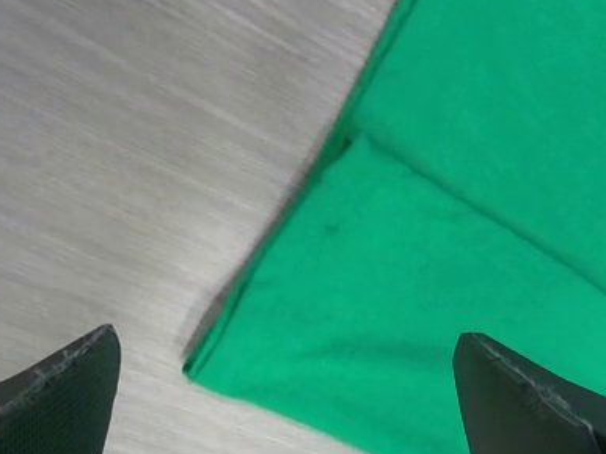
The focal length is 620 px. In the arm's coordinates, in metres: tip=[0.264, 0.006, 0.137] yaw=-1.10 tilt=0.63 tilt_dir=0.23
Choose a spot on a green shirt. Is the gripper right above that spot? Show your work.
Green shirt: pixel (430, 340)
Where the gripper would land: (245, 231)
Error right in the image ≈ 0.087 m
Error up in the image ≈ -0.056 m
Image right, in the arm's axes = (cos(yaw), sin(yaw)) = (cos(-1.10), sin(-1.10)) = (0.454, -0.891)
Image up, in the arm's axes = (-sin(yaw), cos(yaw)) = (0.891, 0.454)
Move = error right × image right + error up × image up = 0.087 × (0.454, -0.891) + (-0.056) × (0.891, 0.454) = (-0.010, -0.103) m
New position = tip + move = (0.264, 0.006) + (-0.010, -0.103) = (0.254, -0.097) m
Length of the move = √((-0.010)² + (-0.103)²) = 0.103 m
Lined up (within 0.02 m)? 0.103 ≥ 0.02, so no
